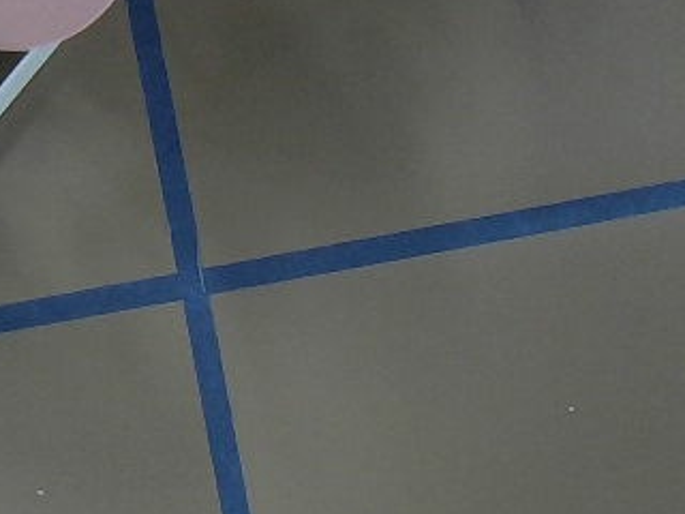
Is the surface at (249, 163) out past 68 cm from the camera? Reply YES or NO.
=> NO
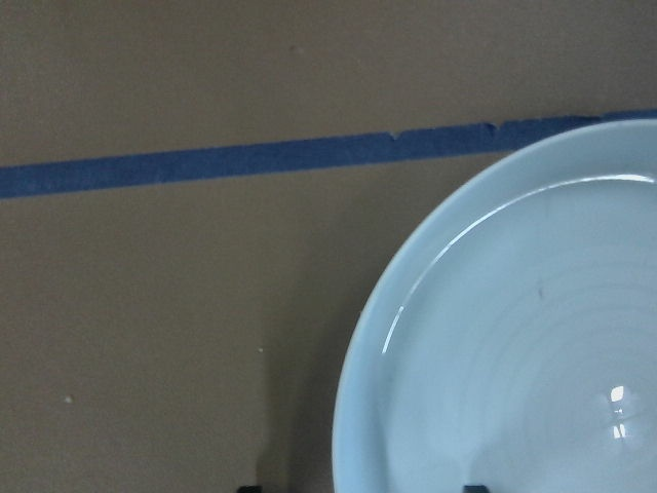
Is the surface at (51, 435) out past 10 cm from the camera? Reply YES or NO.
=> YES
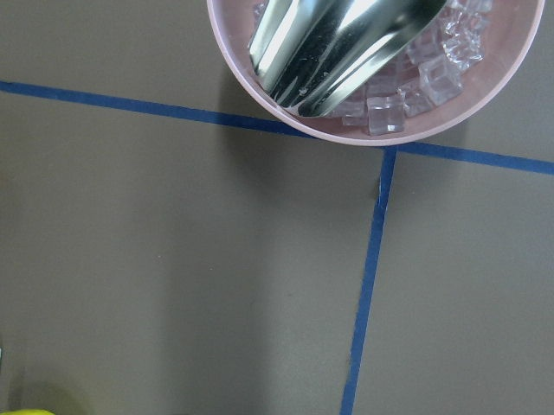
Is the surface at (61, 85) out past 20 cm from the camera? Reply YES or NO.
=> YES
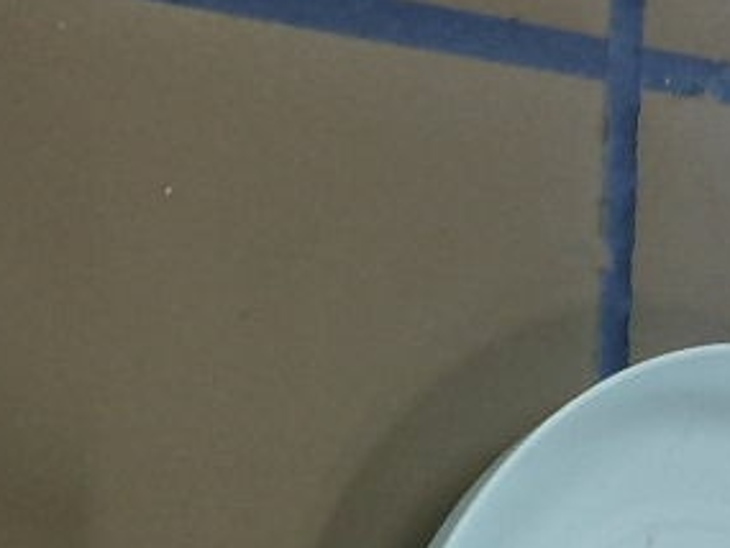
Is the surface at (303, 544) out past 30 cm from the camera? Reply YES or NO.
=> NO
